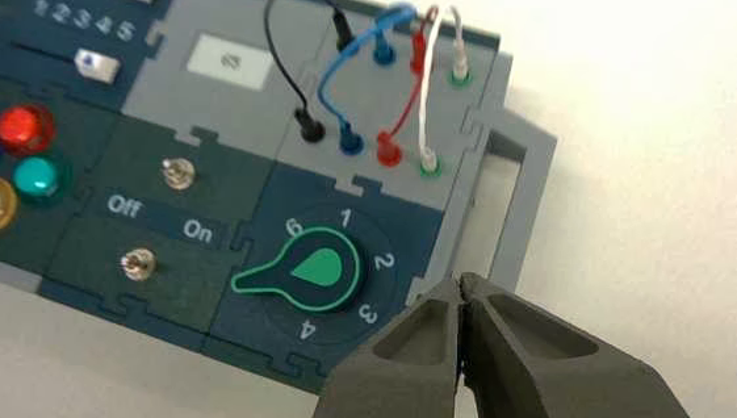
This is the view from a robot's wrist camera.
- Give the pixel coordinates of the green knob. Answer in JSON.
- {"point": [313, 271]}
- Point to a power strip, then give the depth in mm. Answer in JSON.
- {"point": null, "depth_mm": null}
